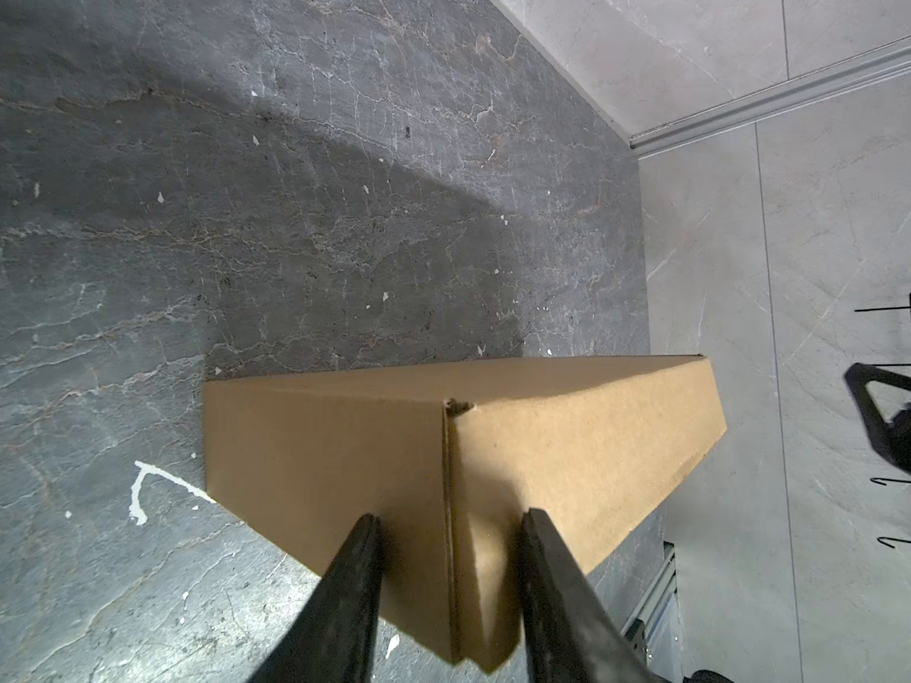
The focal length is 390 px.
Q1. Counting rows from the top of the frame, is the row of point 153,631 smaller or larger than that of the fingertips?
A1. larger

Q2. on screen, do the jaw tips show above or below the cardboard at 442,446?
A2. below

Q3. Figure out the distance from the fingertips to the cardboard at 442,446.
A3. ~32 mm

